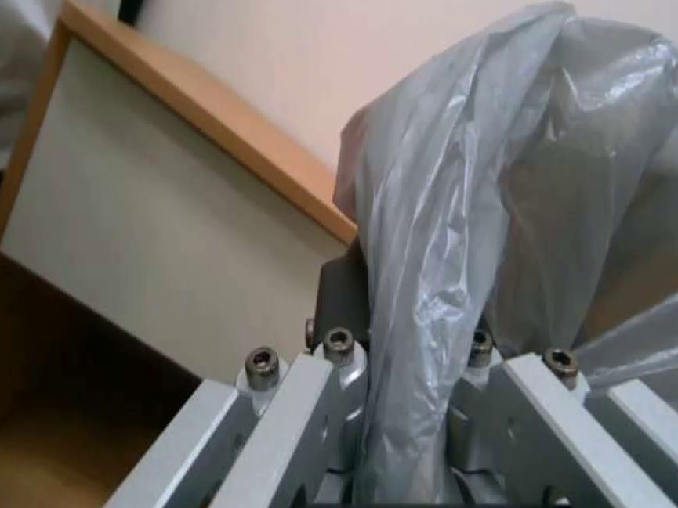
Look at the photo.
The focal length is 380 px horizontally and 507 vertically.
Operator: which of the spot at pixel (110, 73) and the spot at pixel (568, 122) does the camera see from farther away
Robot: spot at pixel (110, 73)
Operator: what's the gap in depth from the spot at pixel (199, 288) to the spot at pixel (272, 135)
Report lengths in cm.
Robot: 15.3
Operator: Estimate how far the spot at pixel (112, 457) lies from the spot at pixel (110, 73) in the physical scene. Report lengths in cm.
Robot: 38.1
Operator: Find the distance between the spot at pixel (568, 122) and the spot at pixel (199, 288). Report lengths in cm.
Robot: 28.1
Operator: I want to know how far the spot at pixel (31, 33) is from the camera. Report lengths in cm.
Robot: 33.8
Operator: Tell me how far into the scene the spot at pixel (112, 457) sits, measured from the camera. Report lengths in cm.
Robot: 49.5
